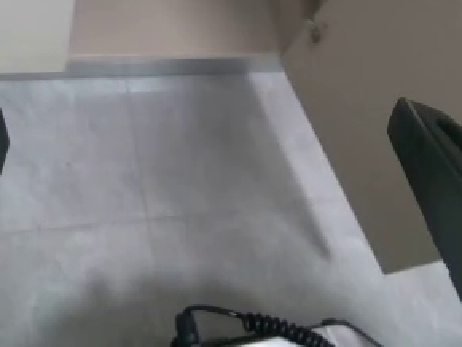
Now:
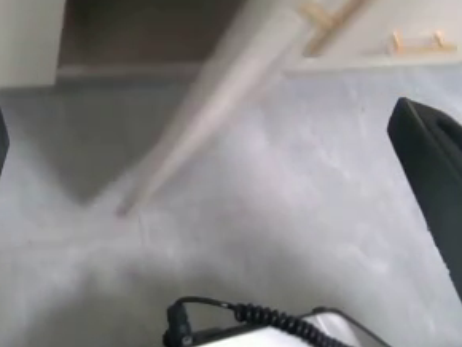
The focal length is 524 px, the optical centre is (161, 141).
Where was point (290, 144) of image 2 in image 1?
[298, 139]
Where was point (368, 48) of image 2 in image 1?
hidden
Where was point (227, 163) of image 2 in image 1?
[233, 156]
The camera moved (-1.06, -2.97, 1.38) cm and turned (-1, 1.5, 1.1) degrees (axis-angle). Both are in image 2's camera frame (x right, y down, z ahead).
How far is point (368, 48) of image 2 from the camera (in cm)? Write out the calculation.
In image 1: hidden, so can't triangulate
Estimated depth ≈ 90.0 cm
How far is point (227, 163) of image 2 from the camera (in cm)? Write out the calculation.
In image 1: (233, 156)
Lens distortion: small
With the camera's turn undone = (233, 156) rotated by (1, -1.5, -1.1) degrees = (219, 146)
Parallax in y = 146 − 163 = -17 px
Pixels from centre = 146 − 141 = 5 px
Depth = (focal length × move down − pixels from centre × move ahead) / parallax = (524 × (-2.97) − 5 × 1.38) / (-17) = (-1556.28 − 6.9) / (-17) = -1563.18 / (-17) = 92.0 cm
